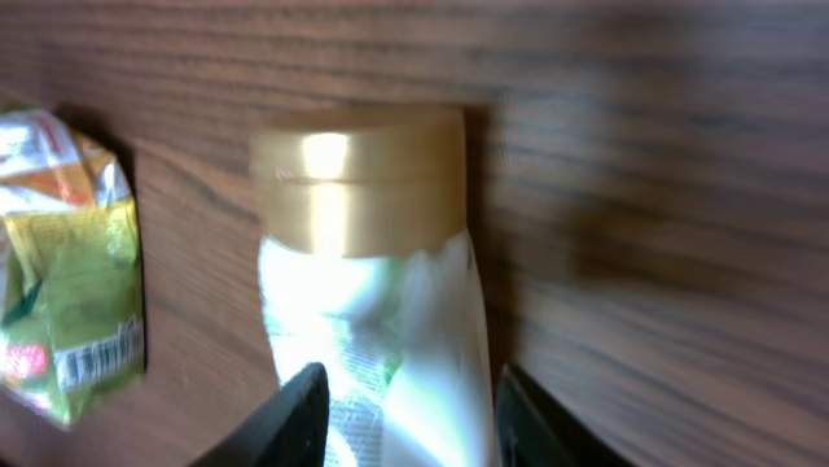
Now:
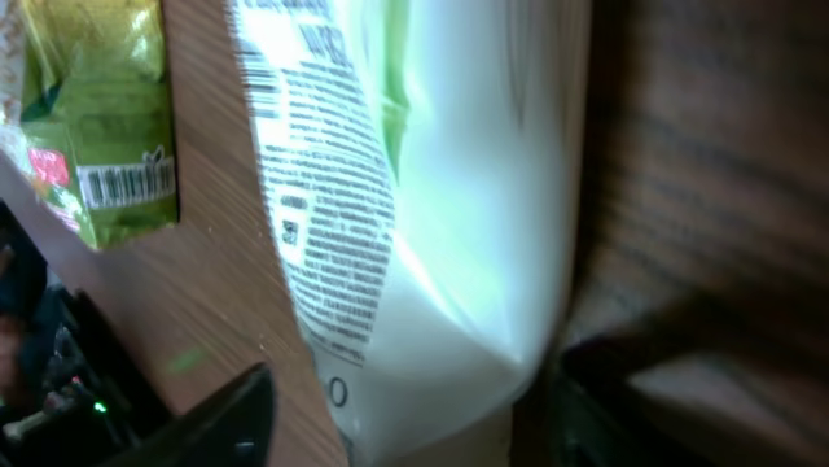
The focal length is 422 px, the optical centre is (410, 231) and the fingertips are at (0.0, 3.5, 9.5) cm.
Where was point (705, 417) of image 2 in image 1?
out of view
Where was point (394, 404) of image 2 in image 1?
out of view
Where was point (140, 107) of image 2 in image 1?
[116, 288]
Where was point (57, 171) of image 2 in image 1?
[35, 361]
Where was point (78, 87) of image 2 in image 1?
[58, 283]
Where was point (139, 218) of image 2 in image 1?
[111, 382]
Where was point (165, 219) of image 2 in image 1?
[133, 374]
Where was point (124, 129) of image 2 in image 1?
[103, 310]
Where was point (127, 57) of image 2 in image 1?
[103, 249]
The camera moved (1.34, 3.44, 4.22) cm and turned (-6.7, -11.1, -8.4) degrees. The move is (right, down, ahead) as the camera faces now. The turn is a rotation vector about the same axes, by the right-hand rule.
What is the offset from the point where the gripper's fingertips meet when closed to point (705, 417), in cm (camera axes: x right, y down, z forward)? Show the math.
Same point in image 1: out of view, so can't triangulate
Depth ≈ 7.8 cm
Right of the camera = (x - centre x) * depth / focal length = (705 - 410) * 7.8 / 422 = 5.5 cm
Down from the camera = (y - centre y) * depth / focal length = (417 - 231) * 7.8 / 422 = 3.4 cm
Offset = (right, down, depth) - fingertips = (5.5, 3.4, 7.8) - (0.0, 3.5, 9.5) = (5.5, -0.1, -1.7) cm
Between the fingers? no
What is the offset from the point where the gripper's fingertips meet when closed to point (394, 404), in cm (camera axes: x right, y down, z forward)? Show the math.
Same point in image 1: out of view, so can't triangulate
Depth ≈ 7.3 cm
Right of the camera = (x - centre x) * depth / focal length = (394 - 410) * 7.3 / 422 = -0.3 cm
Down from the camera = (y - centre y) * depth / focal length = (404 - 231) * 7.3 / 422 = 3.0 cm
Offset = (right, down, depth) - fingertips = (-0.3, 3.0, 7.3) - (0.0, 3.5, 9.5) = (-0.3, -0.5, -2.2) cm
Between the fingers? maybe
